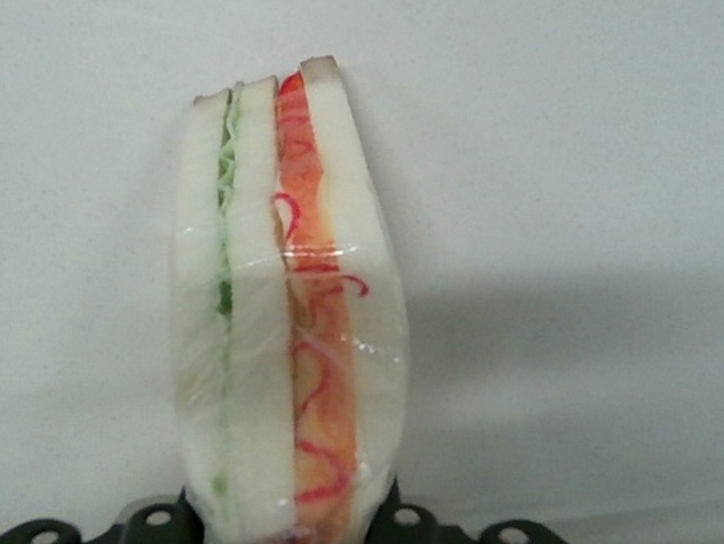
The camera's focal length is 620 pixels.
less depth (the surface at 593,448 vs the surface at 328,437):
The surface at 328,437.
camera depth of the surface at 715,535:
22.4 centimeters.
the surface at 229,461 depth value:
11.7 centimeters.
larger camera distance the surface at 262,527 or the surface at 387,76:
The surface at 387,76.
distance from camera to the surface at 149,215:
19.7 centimeters.
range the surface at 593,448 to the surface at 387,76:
14.5 centimeters.
